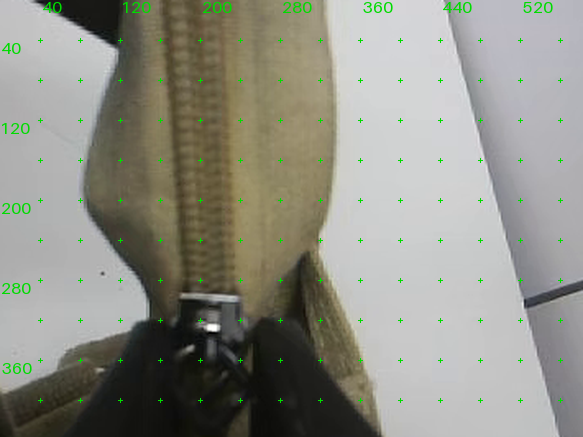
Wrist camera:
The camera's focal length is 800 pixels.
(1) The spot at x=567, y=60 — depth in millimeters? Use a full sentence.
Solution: From the viewpoint of this photo, the spot at x=567, y=60 is 489 mm away.
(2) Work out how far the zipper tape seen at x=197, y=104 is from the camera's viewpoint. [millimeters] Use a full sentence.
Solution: The z-distance from the camera to the zipper tape seen at x=197, y=104 is 100 mm.
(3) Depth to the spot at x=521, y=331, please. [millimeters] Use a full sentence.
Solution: From the lens, the spot at x=521, y=331 is about 451 mm away.
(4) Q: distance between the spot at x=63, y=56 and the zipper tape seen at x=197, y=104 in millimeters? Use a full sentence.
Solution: As the crow flies, the spot at x=63, y=56 to the zipper tape seen at x=197, y=104 is 286 mm.
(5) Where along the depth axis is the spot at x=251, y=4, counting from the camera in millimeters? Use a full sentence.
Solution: Relative to the camera, the spot at x=251, y=4 sits at a depth of 102 mm.
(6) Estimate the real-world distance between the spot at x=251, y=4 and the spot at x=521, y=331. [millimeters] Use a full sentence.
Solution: The spot at x=251, y=4 and the spot at x=521, y=331 sit about 383 mm from each other.
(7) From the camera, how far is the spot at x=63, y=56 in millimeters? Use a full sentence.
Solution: The camera is separated from the spot at x=63, y=56 by 364 mm.
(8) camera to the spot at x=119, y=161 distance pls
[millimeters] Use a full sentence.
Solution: The spot at x=119, y=161 sits 103 mm from the camera.
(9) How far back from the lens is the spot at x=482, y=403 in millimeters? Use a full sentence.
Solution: From the viewpoint of this photo, the spot at x=482, y=403 is 420 mm away.
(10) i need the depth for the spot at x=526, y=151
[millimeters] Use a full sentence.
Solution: From the viewpoint of this photo, the spot at x=526, y=151 is 512 mm away.
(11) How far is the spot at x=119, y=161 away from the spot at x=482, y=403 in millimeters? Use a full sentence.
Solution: The actual distance between the spot at x=119, y=161 and the spot at x=482, y=403 is close to 354 mm.
